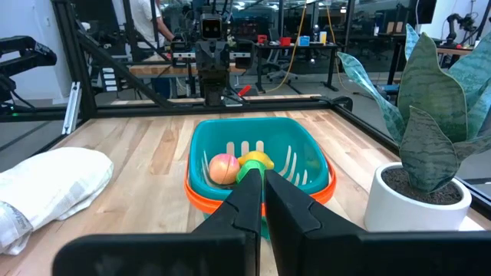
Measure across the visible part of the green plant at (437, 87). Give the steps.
Real size ≈ 18.0 cm
Opposite edges: (406, 33), (475, 153)
Size in the image = √((475 - 406)² + (153 - 33)²) = 138 px
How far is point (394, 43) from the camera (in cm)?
353.9
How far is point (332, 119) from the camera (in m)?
0.856
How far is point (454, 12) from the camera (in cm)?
337.3
